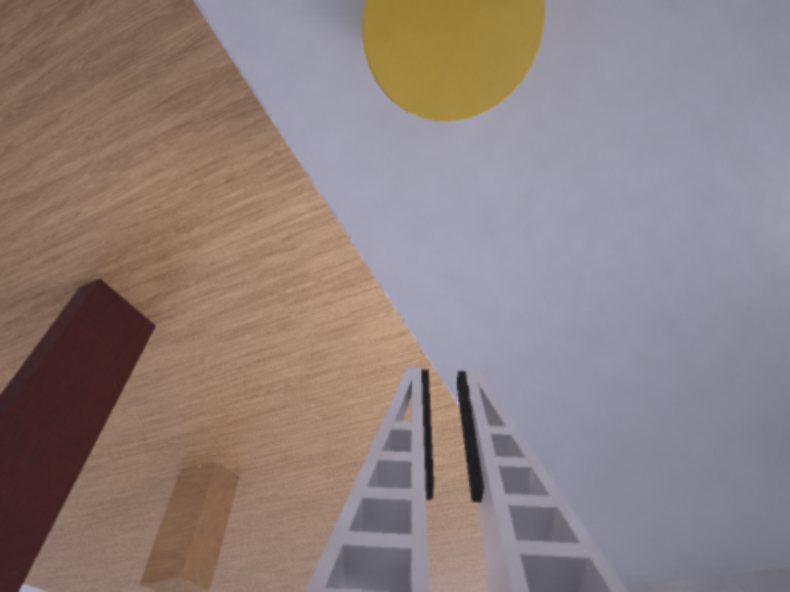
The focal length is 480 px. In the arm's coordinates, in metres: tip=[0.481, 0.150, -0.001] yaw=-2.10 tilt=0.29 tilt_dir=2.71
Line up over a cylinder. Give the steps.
Cylinder: at (451, 53)
Where the gripper would land: (428, 174)
Gap right in the picture ≈ 0.001 m
Gap up in the picture ≈ 0.054 m
Picture right, in the arm's axes = (cos(yaw), sin(yaw)) = (cos(-2.10), sin(-2.10)) = (-0.505, -0.863)
Picture up, in the arm's axes = (-sin(yaw), cos(yaw)) = (0.863, -0.505)
Move = gap right × picture right + gap up × picture up = 0.001 × (-0.505, -0.863) + 0.054 × (0.863, -0.505) = (0.046, -0.028) m
New position = tip + move = (0.481, 0.150) + (0.046, -0.028) = (0.527, 0.122) m
Distance to move = √(0.046² + (-0.028)²) = 0.054 m
Already lined up (within 0.02 m)? 0.054 ≥ 0.02, so no
